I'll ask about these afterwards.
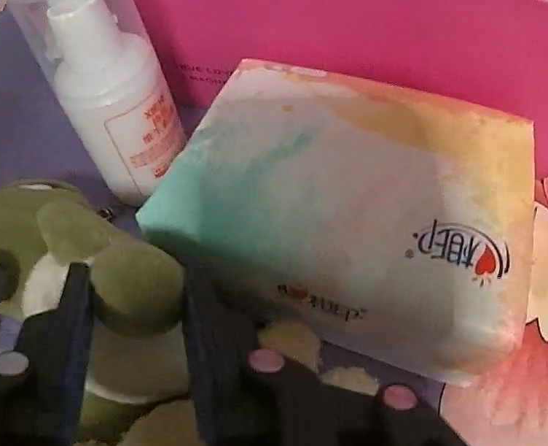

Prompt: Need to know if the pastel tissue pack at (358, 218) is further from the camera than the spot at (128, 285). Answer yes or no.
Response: yes

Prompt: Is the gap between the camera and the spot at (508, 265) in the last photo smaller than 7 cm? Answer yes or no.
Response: no

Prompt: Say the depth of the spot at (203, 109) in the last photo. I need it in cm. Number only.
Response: 23.6

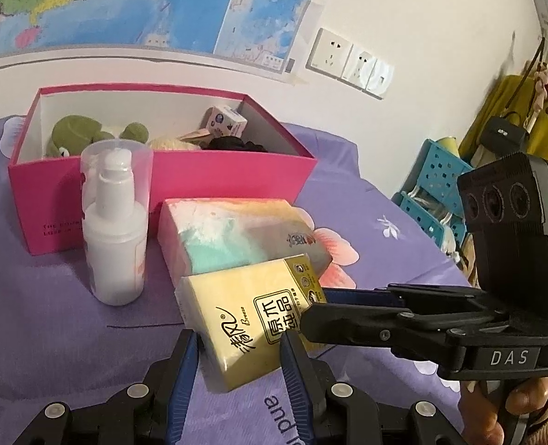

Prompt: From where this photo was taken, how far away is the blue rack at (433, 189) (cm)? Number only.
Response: 85.4

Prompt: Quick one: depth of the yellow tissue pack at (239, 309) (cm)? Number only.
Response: 12.0

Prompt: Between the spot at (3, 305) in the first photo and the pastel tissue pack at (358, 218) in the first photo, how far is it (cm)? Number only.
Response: 12.4

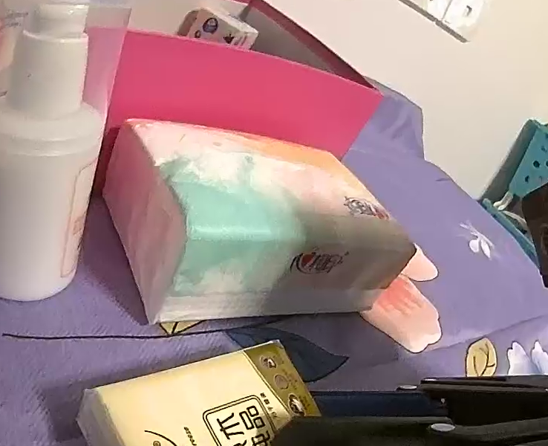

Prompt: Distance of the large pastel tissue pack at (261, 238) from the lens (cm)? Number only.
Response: 16.6

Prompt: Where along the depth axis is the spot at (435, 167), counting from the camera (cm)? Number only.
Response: 59.6

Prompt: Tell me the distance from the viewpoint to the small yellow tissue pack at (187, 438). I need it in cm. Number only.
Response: 11.2

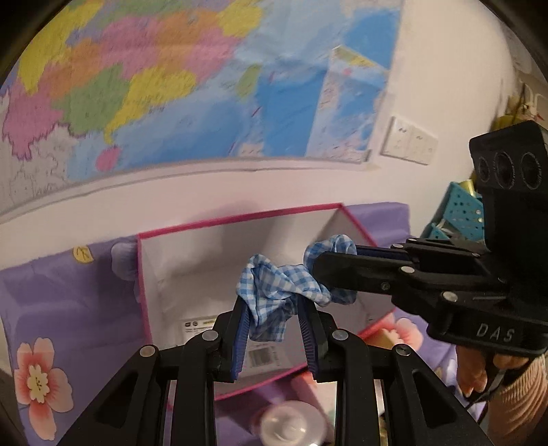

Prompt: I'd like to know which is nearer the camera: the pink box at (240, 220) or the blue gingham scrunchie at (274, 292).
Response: blue gingham scrunchie

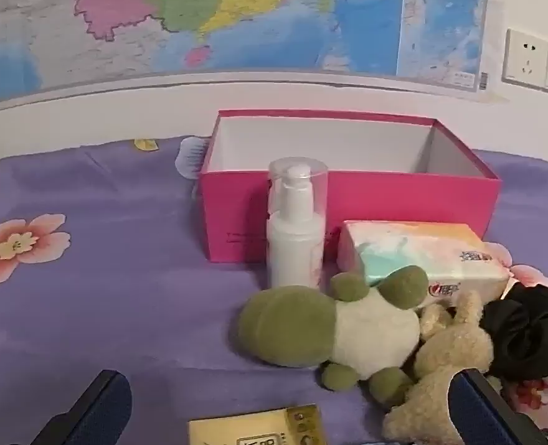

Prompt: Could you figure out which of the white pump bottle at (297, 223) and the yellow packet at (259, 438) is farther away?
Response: white pump bottle

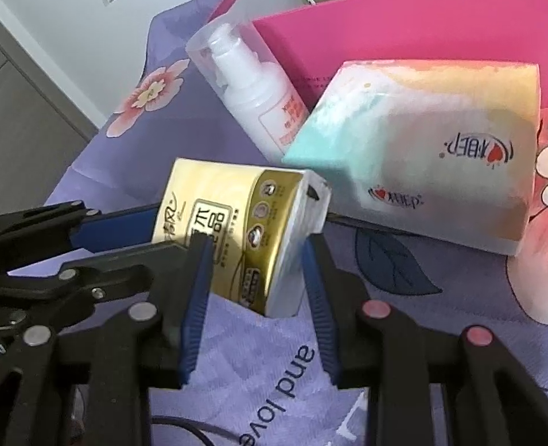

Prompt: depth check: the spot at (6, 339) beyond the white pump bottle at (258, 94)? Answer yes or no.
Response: no

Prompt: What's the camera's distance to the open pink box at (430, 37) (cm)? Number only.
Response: 16.1

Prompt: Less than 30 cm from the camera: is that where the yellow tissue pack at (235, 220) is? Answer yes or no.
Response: yes

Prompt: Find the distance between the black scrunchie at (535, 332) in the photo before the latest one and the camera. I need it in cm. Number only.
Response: 19.6

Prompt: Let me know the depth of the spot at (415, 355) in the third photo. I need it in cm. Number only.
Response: 24.0

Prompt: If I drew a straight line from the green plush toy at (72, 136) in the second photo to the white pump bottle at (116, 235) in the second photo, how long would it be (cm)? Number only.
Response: 18.7

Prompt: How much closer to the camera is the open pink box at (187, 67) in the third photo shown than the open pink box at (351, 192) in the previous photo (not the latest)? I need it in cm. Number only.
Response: 12.2

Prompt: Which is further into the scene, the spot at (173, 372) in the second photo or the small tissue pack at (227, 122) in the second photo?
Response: small tissue pack at (227, 122) in the second photo

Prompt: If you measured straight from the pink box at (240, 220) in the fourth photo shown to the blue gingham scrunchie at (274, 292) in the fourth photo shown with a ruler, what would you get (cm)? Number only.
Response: 15.5

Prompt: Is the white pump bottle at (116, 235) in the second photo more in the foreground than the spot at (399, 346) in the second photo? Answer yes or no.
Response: no

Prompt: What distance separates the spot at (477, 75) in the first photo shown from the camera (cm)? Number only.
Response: 15.0

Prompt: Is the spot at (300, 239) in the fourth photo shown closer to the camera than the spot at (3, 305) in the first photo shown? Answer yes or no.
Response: no

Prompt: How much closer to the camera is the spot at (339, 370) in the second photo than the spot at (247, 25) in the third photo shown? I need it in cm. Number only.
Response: 13.5

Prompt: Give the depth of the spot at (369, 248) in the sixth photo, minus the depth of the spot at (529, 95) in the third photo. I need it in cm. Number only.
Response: -59.8

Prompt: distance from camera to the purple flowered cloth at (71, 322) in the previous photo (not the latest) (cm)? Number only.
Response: 27.9

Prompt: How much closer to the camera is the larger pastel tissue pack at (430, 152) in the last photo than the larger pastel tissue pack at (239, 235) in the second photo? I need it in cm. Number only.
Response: 7.4

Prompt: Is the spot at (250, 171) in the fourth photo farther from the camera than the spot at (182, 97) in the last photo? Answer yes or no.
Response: no

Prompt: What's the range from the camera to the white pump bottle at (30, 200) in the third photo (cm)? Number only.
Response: 13.6

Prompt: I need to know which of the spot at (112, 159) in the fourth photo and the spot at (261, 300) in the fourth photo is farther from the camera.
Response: spot at (112, 159) in the fourth photo

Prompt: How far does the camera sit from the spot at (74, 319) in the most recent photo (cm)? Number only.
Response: 11.5

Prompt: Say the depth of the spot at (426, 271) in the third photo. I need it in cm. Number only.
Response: 32.8

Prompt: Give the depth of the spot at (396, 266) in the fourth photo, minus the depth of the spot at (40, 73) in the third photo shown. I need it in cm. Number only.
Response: -3.5

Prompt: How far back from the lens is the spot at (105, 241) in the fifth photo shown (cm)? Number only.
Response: 39.5

